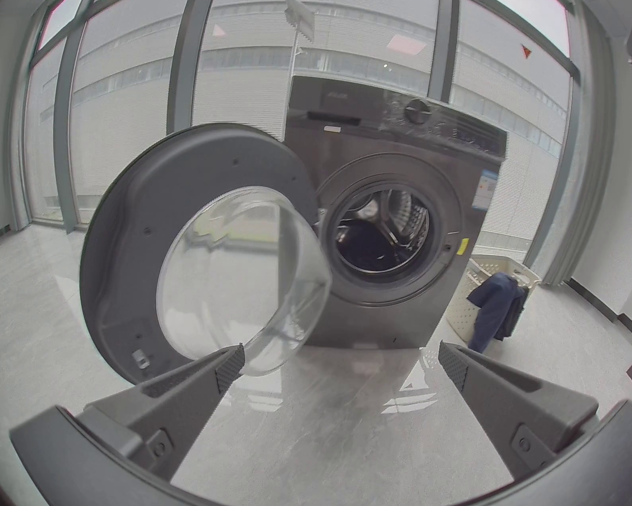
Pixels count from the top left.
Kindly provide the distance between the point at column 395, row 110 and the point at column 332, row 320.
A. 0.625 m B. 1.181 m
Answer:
A. 0.625 m
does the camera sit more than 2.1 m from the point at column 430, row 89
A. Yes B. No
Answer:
B. No
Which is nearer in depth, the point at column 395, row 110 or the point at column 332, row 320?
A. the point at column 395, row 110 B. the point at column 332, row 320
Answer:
A. the point at column 395, row 110
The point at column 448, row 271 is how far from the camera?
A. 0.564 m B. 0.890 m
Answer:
A. 0.564 m
